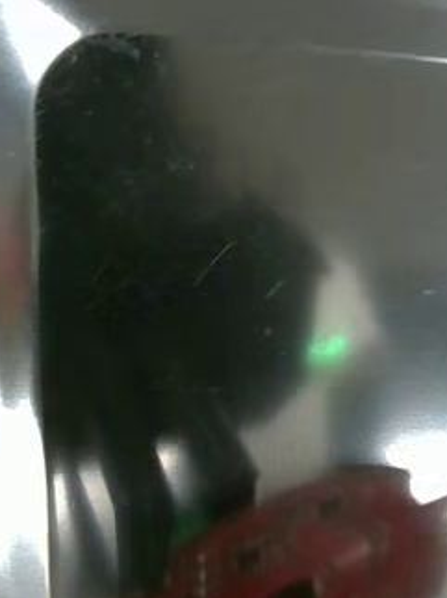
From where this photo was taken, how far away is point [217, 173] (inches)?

3.5in

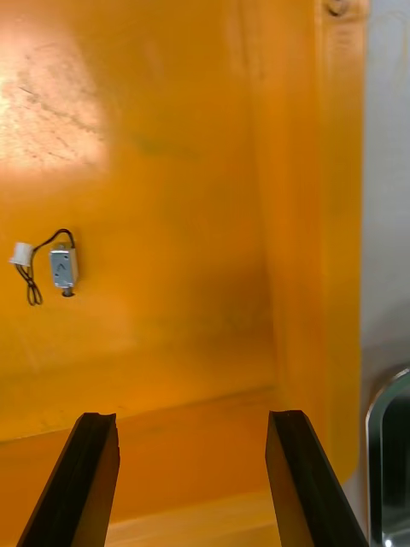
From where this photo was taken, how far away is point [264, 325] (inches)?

8.3in

